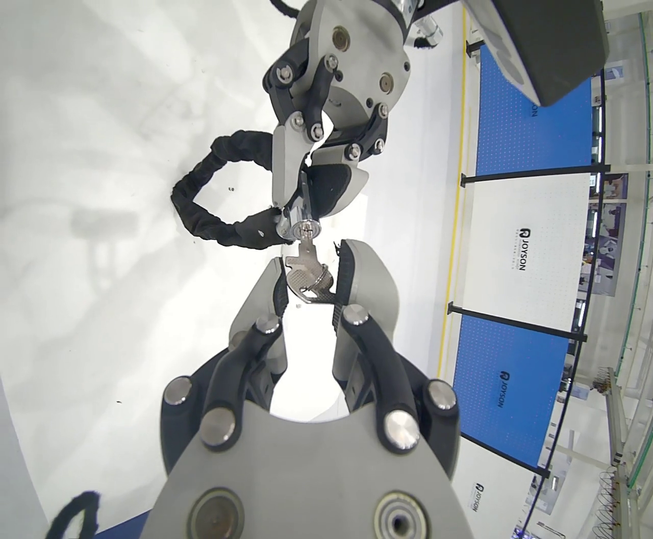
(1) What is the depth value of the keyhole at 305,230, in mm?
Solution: 155 mm
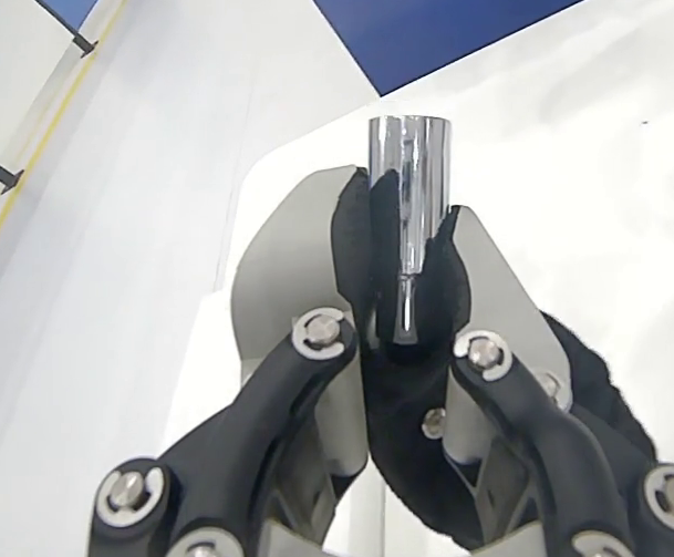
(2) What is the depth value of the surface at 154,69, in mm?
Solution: 3140 mm
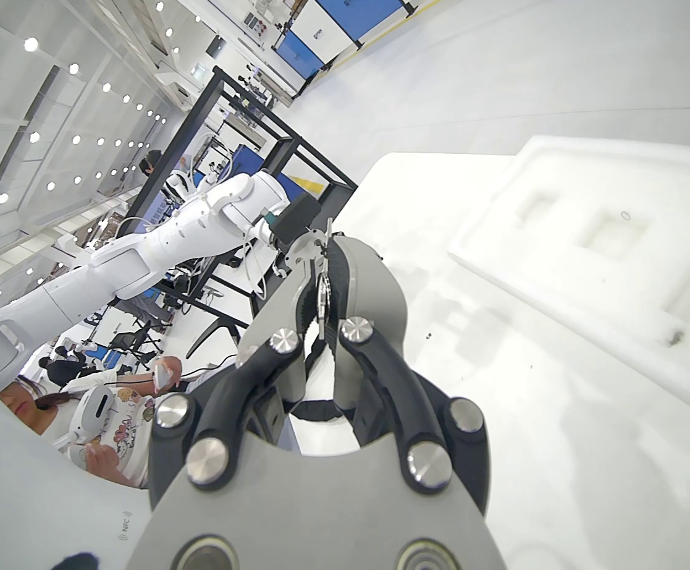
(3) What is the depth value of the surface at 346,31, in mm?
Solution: 3411 mm
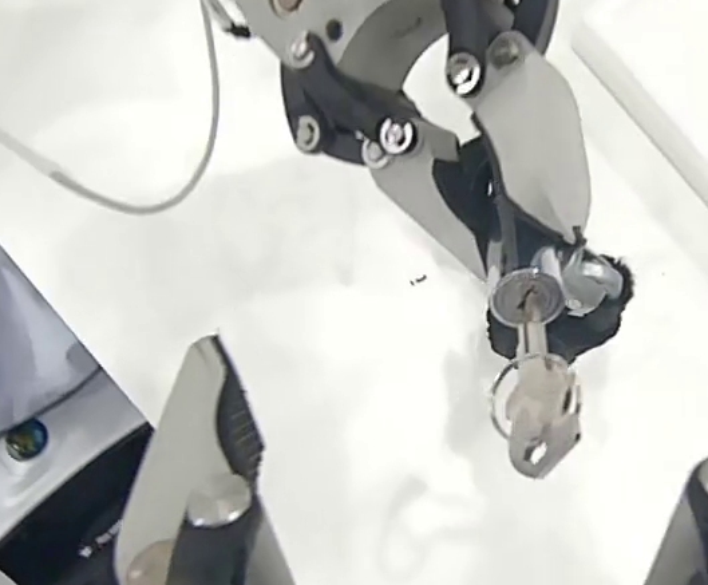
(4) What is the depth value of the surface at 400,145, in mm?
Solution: 182 mm
